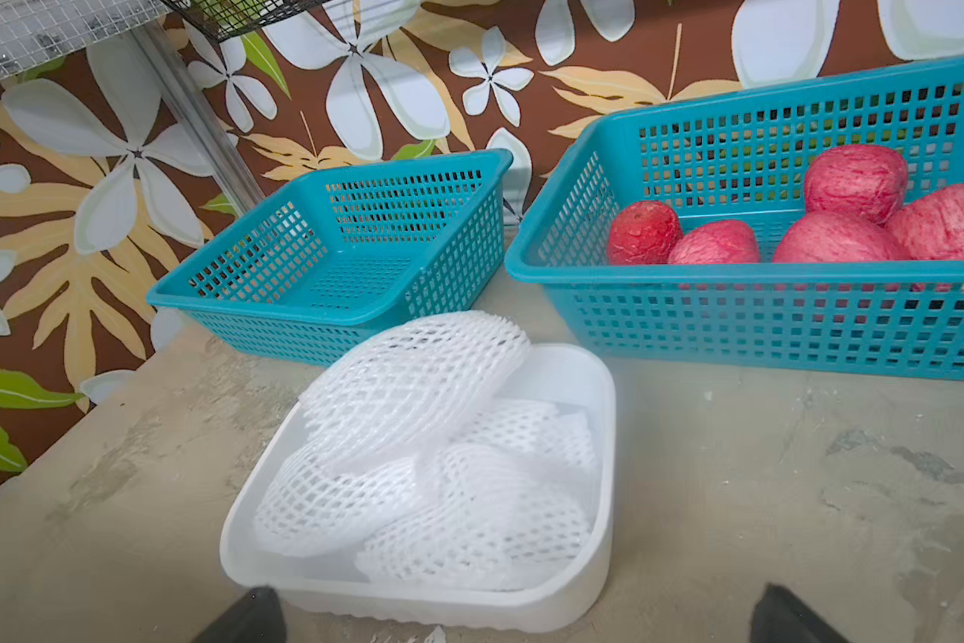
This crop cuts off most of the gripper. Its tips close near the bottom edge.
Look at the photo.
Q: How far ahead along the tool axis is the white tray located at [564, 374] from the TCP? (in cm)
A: 23.2 centimeters ahead.
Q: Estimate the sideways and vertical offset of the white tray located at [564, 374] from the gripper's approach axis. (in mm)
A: To center the white tray located at [564, 374] on the tool axis, the gripper moves 32 millimeters to the right and 90 millimeters down.
